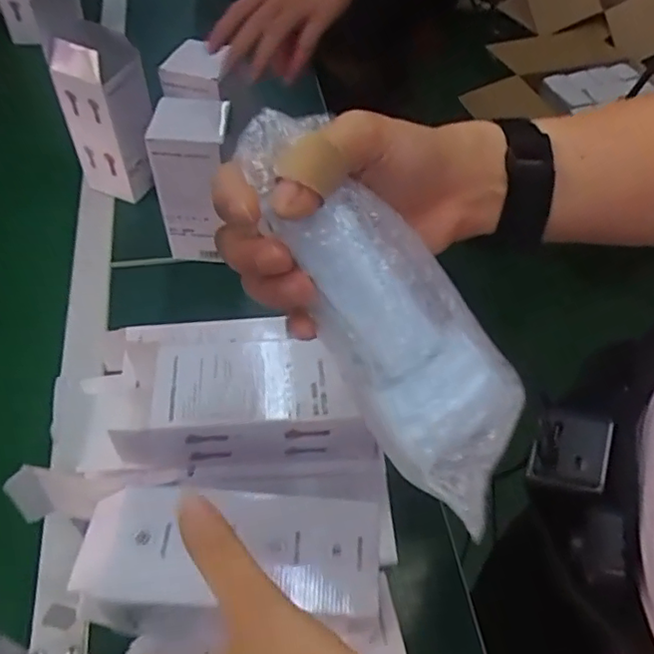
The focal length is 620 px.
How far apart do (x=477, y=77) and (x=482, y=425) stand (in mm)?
1794

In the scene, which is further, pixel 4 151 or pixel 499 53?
pixel 499 53

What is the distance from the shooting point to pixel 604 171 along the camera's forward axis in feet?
1.088

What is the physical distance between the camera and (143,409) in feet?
1.687

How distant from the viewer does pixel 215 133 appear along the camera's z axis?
0.586 metres

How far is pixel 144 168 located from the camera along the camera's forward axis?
28.75 inches

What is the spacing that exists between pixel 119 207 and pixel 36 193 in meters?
0.510

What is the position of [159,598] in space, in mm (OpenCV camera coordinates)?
(-96, 156, 354)

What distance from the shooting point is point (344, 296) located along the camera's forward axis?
0.264 meters

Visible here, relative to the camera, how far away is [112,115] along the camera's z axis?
2.135ft

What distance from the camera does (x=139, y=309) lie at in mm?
722

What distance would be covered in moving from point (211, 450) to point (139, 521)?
88mm

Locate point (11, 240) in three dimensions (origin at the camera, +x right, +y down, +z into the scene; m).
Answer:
(-0.625, -0.171, 1.221)

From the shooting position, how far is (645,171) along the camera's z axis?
13.24 inches

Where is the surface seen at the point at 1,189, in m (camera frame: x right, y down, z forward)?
(-0.600, -0.253, 1.137)

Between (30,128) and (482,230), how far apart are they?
1030mm

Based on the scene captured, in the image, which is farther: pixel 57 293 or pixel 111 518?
pixel 57 293

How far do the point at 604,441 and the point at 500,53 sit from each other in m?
1.624

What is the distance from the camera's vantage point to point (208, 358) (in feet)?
1.517

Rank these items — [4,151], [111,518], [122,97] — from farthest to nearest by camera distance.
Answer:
[4,151] > [122,97] > [111,518]

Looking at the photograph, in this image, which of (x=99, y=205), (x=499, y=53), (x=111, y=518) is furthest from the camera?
(x=499, y=53)

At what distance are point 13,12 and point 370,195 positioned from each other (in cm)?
88.6
